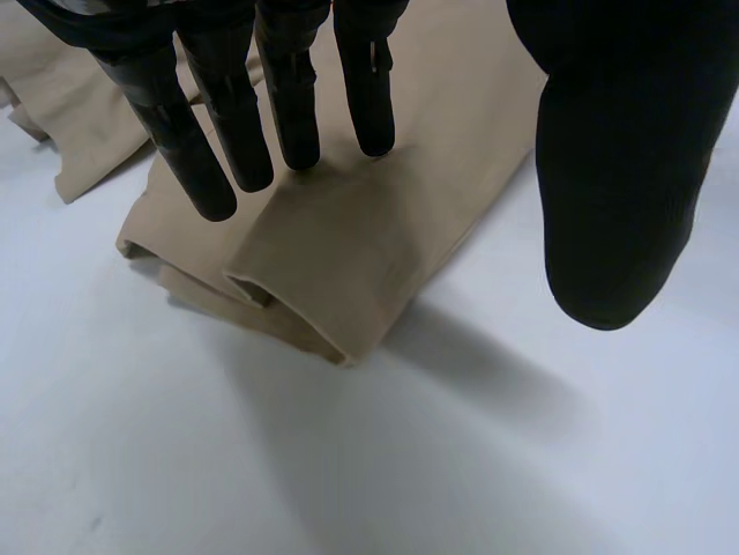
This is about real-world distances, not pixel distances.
The Euclidean distance from point x=358, y=375 to point x=183, y=394 measures 7 centimetres.
The Euclidean distance from point x=201, y=481 to point x=222, y=454 measures 1 centimetre.
The Euclidean distance from point x=210, y=317 to point x=142, y=501 measures 7 centimetres.
Between point x=210, y=317 and point x=142, y=501, the more distant from the lens is point x=210, y=317.
The estimated depth of point x=80, y=470 from the camera is 17 centimetres.
Measured from the camera, point x=201, y=481 is 16 centimetres away.
